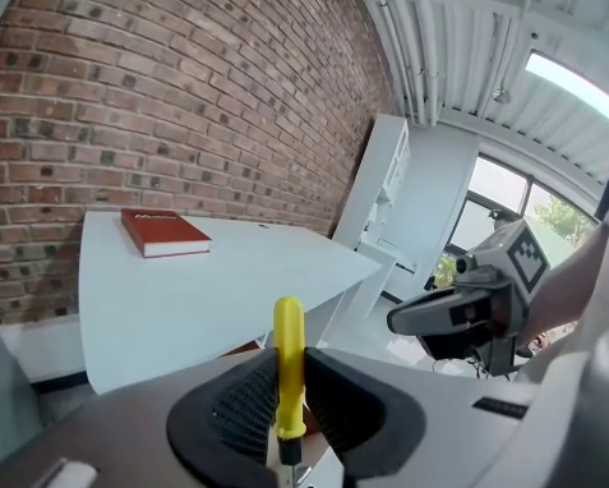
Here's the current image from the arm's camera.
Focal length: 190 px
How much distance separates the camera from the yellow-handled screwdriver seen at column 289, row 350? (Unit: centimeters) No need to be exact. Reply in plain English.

Seen from the camera, the yellow-handled screwdriver seen at column 289, row 350 lies at a depth of 11 cm.

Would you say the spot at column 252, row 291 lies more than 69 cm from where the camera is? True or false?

False

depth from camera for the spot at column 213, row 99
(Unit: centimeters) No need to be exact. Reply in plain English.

The estimated depth of the spot at column 213, row 99 from the camera is 58 cm.

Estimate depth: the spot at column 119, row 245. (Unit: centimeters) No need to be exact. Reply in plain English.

From the lens, the spot at column 119, row 245 is about 32 cm away.

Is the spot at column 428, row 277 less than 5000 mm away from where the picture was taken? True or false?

True

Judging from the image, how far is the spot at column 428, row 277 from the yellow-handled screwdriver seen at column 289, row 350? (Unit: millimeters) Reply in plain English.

Straight-line distance, the spot at column 428, row 277 to the yellow-handled screwdriver seen at column 289, row 350: 2944 mm.

